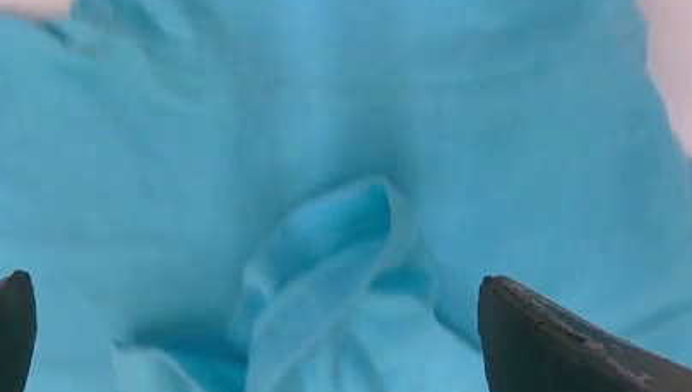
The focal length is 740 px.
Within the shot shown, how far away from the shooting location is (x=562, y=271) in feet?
0.872

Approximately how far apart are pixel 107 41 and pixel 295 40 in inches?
2.78

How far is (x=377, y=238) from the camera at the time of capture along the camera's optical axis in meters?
0.256

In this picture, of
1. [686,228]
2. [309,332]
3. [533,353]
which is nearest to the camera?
[533,353]

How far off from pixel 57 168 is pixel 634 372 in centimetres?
23.0

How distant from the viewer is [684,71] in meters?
0.258

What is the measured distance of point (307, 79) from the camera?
0.265m

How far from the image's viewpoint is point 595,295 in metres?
0.266

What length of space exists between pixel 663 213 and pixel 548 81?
0.194ft

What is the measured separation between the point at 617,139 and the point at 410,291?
0.287 ft

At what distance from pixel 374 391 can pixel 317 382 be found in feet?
0.068

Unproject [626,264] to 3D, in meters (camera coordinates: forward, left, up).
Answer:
(0.264, -0.095, -0.023)

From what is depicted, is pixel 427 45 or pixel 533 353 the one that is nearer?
pixel 533 353

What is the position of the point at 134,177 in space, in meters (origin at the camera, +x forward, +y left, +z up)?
(0.272, 0.080, 0.007)

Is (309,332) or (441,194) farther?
(441,194)

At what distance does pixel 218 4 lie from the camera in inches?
10.42

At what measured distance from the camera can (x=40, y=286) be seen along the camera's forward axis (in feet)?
0.910

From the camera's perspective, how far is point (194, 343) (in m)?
0.273

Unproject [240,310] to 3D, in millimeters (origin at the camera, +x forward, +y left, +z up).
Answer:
(271, 39, -42)

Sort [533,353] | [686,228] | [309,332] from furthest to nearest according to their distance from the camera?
[686,228], [309,332], [533,353]

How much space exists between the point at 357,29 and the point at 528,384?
0.166 m

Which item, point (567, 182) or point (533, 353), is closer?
point (533, 353)

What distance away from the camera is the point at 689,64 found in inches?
10.15
